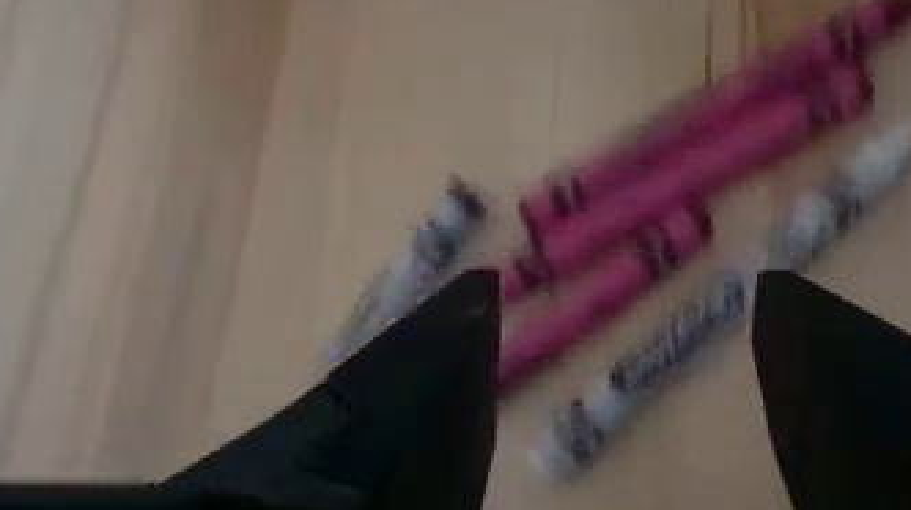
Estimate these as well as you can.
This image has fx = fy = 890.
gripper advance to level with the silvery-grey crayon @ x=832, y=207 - 49 millimetres
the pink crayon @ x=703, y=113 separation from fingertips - 68 millimetres
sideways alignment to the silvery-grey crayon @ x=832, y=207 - right: 39 millimetres
